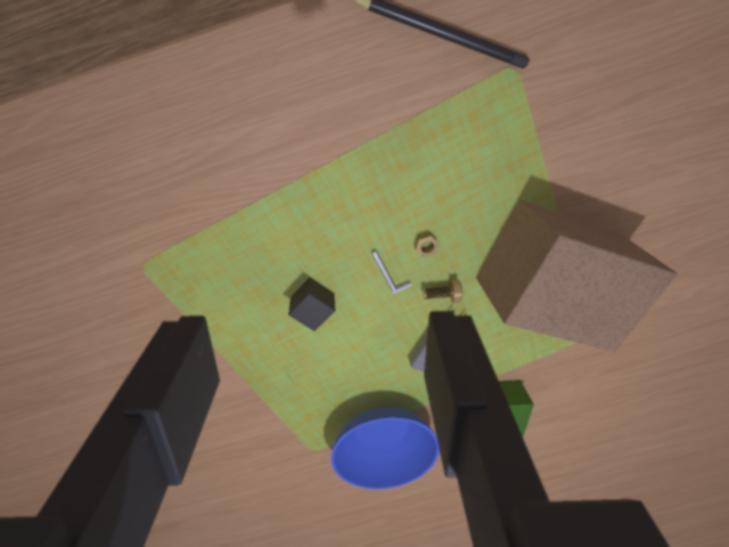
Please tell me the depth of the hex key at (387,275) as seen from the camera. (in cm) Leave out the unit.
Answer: 34.0
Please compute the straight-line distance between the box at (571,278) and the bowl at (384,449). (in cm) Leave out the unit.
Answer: 26.9
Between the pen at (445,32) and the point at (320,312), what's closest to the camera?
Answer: pen at (445,32)
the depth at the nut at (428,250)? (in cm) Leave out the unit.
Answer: 33.2
